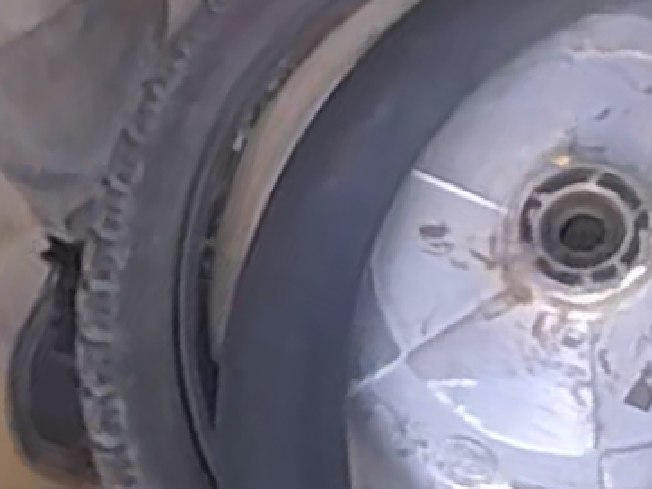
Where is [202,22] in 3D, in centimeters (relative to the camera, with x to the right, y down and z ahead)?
(-4.3, -7.7, 48.3)

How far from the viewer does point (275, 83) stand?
48.2cm

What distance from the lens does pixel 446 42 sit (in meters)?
0.433

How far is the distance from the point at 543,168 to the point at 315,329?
92 millimetres

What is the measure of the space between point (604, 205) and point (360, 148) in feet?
0.247

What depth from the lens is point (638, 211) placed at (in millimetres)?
416

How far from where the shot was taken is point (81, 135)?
87.8 cm

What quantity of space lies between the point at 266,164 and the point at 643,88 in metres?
0.130

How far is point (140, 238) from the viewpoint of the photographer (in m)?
0.461

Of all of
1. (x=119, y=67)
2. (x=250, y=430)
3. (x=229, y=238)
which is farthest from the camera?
(x=119, y=67)

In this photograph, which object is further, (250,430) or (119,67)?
(119,67)

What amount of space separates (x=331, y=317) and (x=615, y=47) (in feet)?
0.432

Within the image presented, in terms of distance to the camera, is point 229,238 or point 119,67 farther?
point 119,67

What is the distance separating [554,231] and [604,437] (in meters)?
0.063

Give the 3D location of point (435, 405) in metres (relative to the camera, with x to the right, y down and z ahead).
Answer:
(0.033, 0.049, 0.421)

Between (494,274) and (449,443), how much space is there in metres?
0.054

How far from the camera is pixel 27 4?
0.714m

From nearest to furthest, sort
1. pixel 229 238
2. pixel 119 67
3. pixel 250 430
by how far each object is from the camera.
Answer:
pixel 250 430 → pixel 229 238 → pixel 119 67

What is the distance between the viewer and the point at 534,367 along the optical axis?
418 mm

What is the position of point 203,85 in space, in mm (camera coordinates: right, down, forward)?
(-42, -54, 474)

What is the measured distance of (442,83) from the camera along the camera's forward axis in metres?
0.429

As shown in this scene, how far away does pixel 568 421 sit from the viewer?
0.409 metres
